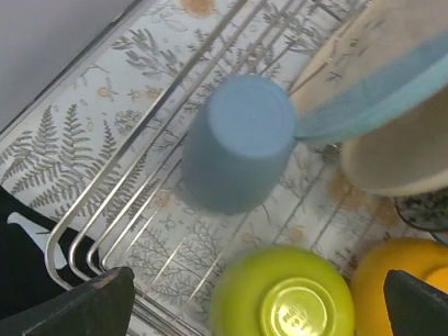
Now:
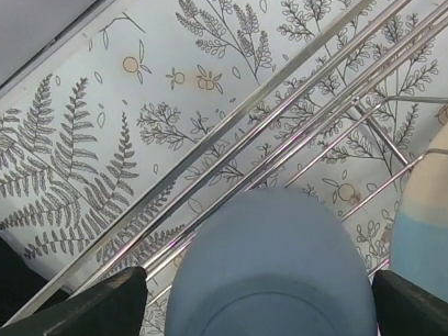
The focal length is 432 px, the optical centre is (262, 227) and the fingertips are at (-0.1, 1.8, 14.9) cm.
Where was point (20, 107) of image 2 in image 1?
[31, 128]
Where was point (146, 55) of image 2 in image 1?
[112, 85]
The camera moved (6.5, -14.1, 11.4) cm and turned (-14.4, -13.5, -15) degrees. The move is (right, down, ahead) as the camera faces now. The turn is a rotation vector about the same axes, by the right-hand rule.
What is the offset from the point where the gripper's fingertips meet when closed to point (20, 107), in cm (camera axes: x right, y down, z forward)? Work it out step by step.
Match in image 1: (31, 128)
Lens distortion: small
Corrected for the turn = (31, 128) rotated by (14.4, 13.5, 15) degrees = (179, -27)
Disparity in x = 179 − 20 = 159 px
Pixels from centre = 179 − 262 = -83 px
Depth = (focal length × move right − pixels from centre × move ahead) ÷ disparity = (432 × 6.5 − (-83) × 11.4) ÷ 159 = (2808 − (-946.2)) ÷ 159 = 3754.2 ÷ 159 = 23.6 cm
Right of the camera ≈ -13.4 cm
Down from the camera ≈ -6.7 cm
Offset = (right, down, depth) − fingertips = (-13.4, -6.7, 23.6) − (-0.1, 1.8, 14.9) = (-13.3, -8.5, 8.7) cm
Between the fingers? no
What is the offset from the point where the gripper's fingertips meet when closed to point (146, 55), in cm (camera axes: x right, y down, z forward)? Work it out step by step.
Match in image 1: (112, 85)
Lens distortion: small
Corrected for the turn = (112, 85) rotated by (14.4, 13.5, 15) degrees = (266, -64)
Disparity in x = 266 − 146 = 120 px
Pixels from centre = 266 − 262 = 4 px
Depth = (focal length × move right − pixels from centre × move ahead) ÷ disparity = (432 × 6.5 − 4 × 11.4) ÷ 120 = (2808 − 45.6) ÷ 120 = 2762.4 ÷ 120 = 23.0 cm
Right of the camera = (x − centre x) × depth ÷ focal length = (146 − 262) × 23.0 ÷ 432 = -6.2 cm
Down from the camera = (y − centre y) × depth ÷ focal length = (55 − 227) × 23.0 ÷ 432 = -9.2 cm
Offset = (right, down, depth) − fingertips = (-6.2, -9.2, 23.0) − (-0.1, 1.8, 14.9) = (-6.1, -11.0, 8.1) cm
Between the fingers? no
